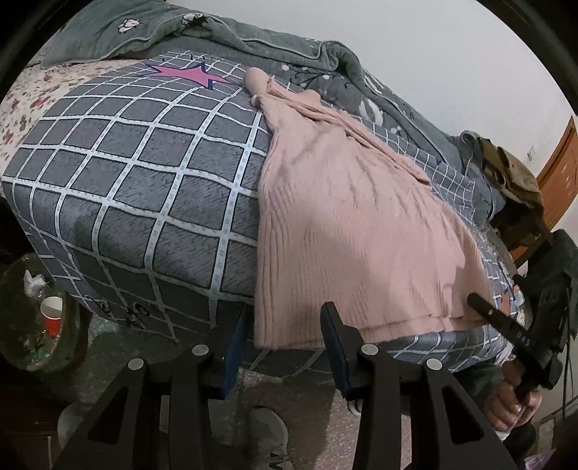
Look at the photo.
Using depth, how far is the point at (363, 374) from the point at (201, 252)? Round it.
~0.11 metres
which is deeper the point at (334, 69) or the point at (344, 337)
The point at (334, 69)
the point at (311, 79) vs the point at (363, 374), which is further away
The point at (311, 79)
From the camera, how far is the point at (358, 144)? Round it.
~0.28 metres
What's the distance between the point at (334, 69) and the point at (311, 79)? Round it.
~0.09 metres
